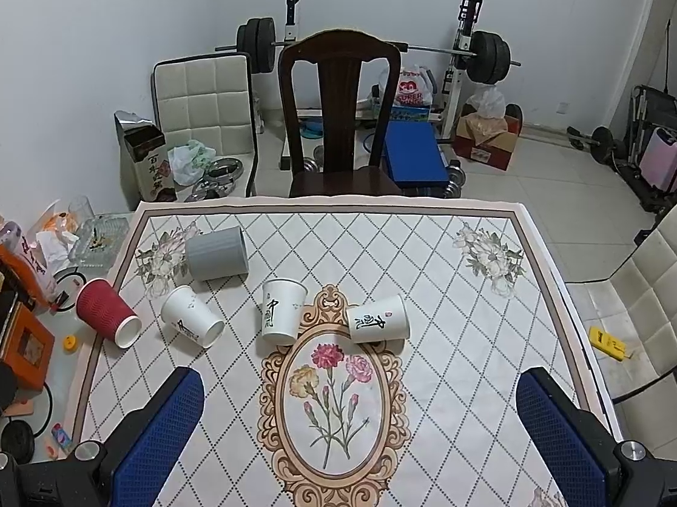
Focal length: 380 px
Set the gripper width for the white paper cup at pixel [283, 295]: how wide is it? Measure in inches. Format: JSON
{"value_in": 2.5}
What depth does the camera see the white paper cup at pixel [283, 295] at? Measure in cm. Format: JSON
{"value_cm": 56.1}
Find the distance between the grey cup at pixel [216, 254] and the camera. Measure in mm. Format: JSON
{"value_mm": 598}
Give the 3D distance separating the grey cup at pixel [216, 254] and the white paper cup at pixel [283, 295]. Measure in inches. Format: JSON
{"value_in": 5.7}
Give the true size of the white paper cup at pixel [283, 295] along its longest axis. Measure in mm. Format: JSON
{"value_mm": 102}
